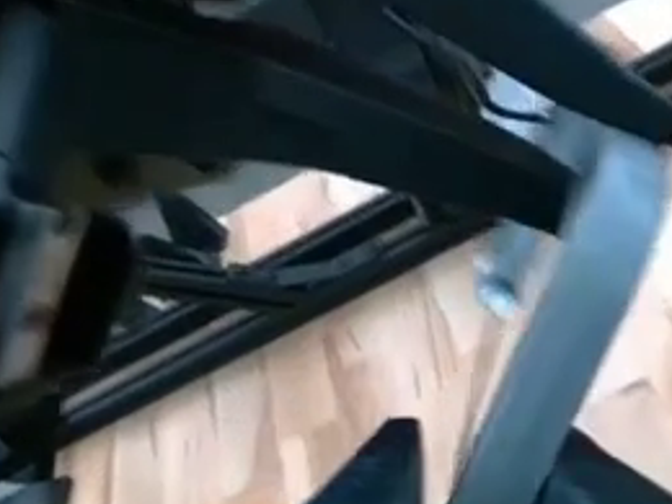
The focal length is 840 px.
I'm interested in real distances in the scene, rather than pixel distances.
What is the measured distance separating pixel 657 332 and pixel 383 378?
17.4 cm

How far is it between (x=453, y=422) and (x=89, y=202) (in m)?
0.388

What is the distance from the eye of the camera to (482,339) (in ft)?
1.707

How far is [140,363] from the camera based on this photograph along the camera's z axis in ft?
2.153

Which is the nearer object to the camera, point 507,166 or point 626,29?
point 507,166

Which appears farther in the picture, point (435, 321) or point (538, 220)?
point (435, 321)

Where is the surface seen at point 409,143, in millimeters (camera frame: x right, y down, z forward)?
(10, -14, 113)

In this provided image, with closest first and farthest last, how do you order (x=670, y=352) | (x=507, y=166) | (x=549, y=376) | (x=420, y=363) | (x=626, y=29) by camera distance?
(x=549, y=376), (x=507, y=166), (x=670, y=352), (x=420, y=363), (x=626, y=29)

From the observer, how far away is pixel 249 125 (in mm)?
117

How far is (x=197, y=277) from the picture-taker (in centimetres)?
57.6

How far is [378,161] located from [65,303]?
0.075 metres

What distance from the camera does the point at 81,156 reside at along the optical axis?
11.9 cm

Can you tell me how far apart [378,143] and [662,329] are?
1.297 feet

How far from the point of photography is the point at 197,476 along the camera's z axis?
1.826 ft

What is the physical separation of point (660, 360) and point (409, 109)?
1.248 feet

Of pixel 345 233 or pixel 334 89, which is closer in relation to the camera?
pixel 334 89

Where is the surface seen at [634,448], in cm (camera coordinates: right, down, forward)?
(15.5, 10.2, 41.7)

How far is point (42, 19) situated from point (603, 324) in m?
0.080

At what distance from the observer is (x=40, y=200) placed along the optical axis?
0.400 ft

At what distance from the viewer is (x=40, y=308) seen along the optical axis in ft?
0.496

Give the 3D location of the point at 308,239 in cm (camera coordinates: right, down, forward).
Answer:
(-2.0, -0.9, 64.8)

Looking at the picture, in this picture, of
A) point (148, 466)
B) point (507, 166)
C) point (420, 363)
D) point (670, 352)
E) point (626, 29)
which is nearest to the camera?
point (507, 166)

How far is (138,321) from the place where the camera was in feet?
2.237
